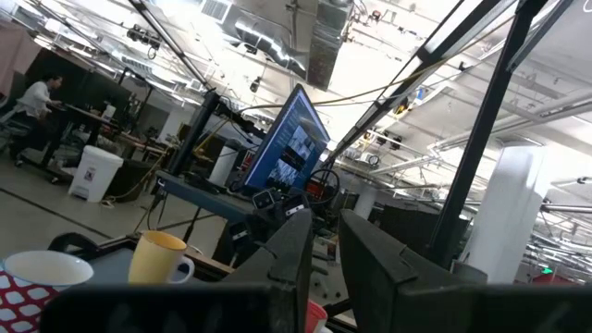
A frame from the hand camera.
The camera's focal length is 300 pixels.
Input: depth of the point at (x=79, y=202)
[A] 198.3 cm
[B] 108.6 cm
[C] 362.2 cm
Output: C
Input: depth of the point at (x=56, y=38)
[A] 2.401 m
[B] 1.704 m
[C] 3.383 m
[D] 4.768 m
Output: D
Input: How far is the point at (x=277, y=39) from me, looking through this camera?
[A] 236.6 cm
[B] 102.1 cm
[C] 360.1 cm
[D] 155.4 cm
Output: C
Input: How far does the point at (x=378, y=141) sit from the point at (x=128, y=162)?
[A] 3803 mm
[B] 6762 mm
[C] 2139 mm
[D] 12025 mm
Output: A
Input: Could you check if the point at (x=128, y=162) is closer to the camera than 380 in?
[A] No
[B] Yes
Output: B
